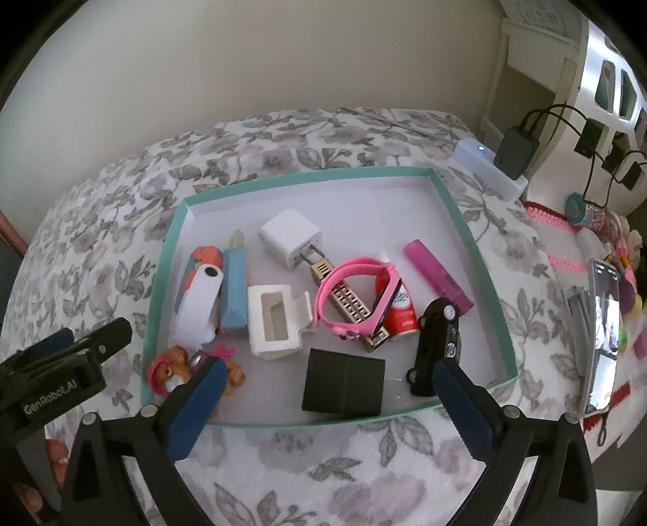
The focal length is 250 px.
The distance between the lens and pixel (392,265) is 6.7 inches.
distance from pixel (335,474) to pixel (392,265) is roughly 6.2 inches
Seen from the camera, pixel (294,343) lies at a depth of 6.5 inches.
